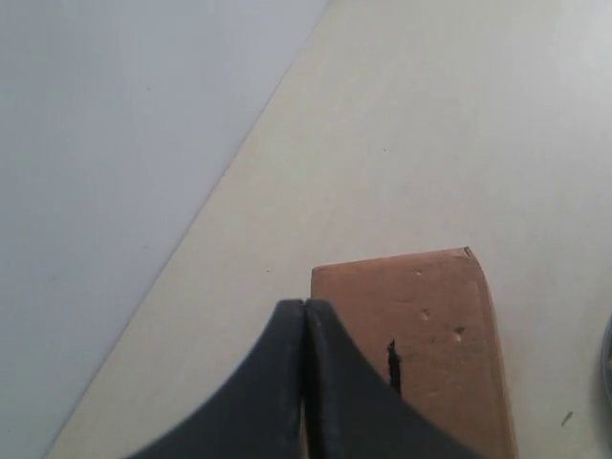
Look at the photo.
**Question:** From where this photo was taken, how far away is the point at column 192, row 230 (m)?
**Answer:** 0.649

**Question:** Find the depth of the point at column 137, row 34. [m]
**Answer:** 0.518

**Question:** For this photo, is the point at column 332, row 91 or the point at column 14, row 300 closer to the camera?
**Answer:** point at column 14, row 300

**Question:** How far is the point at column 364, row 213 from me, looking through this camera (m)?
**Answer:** 0.539

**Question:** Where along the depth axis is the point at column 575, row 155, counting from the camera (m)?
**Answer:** 0.466

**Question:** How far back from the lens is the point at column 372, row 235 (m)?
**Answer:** 0.520

